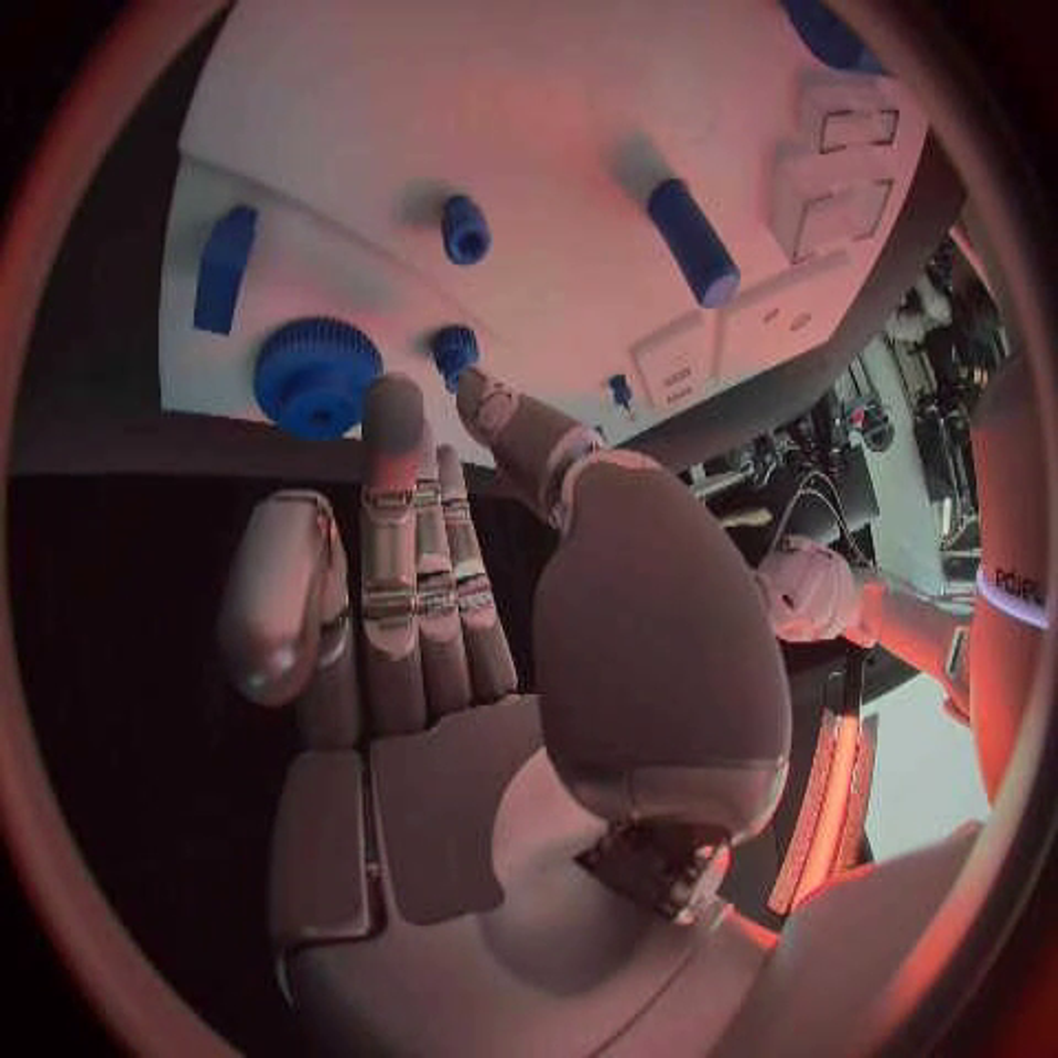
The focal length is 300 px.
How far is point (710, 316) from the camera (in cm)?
15.2
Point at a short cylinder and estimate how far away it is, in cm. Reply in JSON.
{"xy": [463, 228], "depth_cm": 6.2}
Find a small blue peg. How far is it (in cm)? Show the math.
Position in the image: (457, 355)
Edges: (435, 365), (476, 348)
Size in the image = √((476 - 435)² + (365 - 348)²) = 44 px
Real size ≈ 2.0 cm
Distance = focal length · real size / size in the image = 300 · 2.0 / 44 = 13.6 cm
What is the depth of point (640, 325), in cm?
15.4
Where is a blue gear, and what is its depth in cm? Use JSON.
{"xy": [318, 375], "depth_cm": 10.0}
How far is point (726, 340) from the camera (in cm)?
17.7
